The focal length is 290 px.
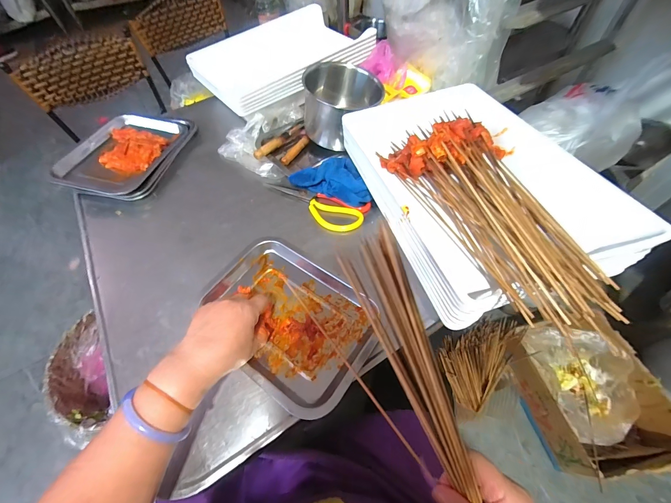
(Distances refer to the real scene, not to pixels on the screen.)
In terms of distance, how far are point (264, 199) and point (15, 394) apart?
111.1 cm

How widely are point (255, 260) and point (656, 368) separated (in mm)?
1144

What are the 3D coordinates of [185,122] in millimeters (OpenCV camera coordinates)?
(-354, -304, 690)

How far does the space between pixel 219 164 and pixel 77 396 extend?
63.8 centimetres

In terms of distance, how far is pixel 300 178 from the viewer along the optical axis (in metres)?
0.54

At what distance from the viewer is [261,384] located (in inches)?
14.91

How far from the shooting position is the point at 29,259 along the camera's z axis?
125.5cm

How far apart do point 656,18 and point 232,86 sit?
1333 mm

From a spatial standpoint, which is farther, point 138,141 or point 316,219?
point 138,141

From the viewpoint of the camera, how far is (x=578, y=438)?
663 millimetres

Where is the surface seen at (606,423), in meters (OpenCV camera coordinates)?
(0.702, 0.448, 0.759)

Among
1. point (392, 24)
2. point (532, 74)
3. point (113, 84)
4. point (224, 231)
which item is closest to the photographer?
point (224, 231)

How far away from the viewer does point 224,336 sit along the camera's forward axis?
1.056 ft

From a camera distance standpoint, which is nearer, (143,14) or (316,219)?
(316,219)

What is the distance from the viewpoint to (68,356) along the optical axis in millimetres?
683

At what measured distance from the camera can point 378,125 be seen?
1.710ft

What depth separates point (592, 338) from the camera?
2.582 ft

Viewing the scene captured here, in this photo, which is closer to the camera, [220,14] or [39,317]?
[39,317]

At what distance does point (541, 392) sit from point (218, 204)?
888 millimetres

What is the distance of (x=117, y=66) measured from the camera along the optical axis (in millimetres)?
1047

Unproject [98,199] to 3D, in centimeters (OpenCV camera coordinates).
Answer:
(-48.5, -10.7, 59.8)

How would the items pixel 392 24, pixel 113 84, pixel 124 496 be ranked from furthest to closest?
pixel 113 84, pixel 392 24, pixel 124 496

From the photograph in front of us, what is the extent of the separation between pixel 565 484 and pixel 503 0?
1083 mm
